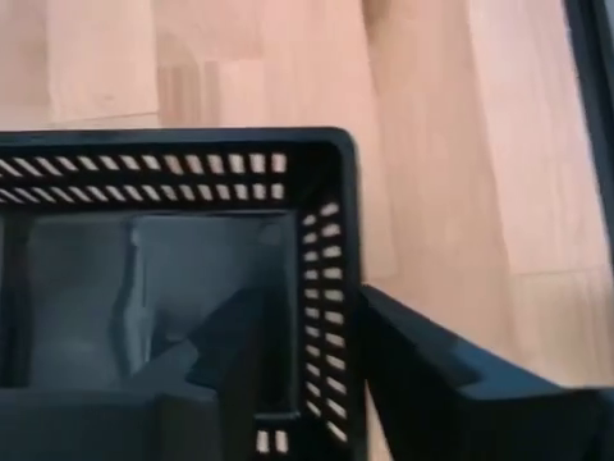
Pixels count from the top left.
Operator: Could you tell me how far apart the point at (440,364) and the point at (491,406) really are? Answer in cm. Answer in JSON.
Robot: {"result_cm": 1.4}
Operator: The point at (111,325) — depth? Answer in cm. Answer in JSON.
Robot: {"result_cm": 16.0}
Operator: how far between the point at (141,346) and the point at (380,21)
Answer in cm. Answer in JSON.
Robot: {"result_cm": 17.3}
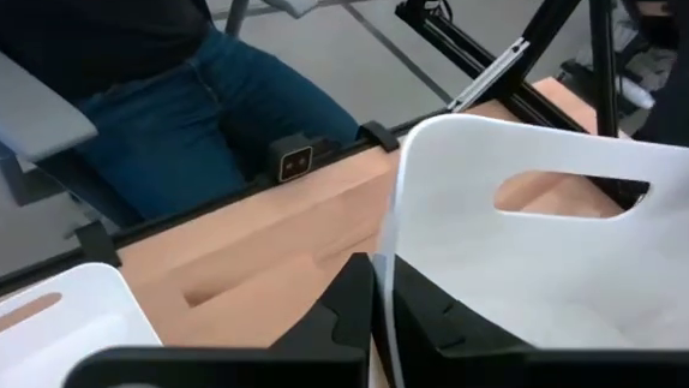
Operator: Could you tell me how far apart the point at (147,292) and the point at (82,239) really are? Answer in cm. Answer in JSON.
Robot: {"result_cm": 8.7}
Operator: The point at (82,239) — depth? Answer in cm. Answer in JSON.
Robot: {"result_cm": 37.4}
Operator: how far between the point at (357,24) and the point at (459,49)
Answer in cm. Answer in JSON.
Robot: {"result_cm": 188.5}
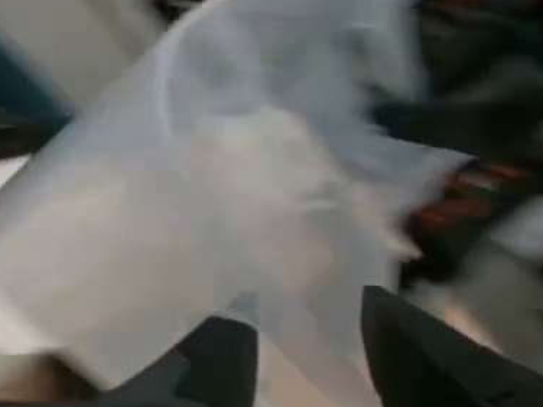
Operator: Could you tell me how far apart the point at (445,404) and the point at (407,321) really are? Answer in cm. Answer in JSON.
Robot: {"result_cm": 2.0}
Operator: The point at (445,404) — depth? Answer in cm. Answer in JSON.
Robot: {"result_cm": 6.6}
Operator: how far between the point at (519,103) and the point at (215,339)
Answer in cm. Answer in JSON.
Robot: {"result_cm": 17.3}
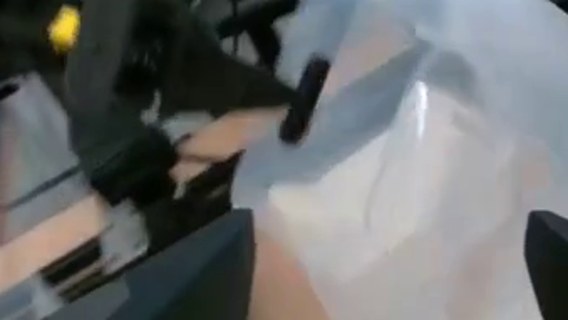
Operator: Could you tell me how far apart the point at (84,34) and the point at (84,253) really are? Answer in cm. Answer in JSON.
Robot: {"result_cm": 49.7}
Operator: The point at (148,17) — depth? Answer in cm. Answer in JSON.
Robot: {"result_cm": 26.2}
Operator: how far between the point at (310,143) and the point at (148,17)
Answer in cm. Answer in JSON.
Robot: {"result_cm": 11.9}
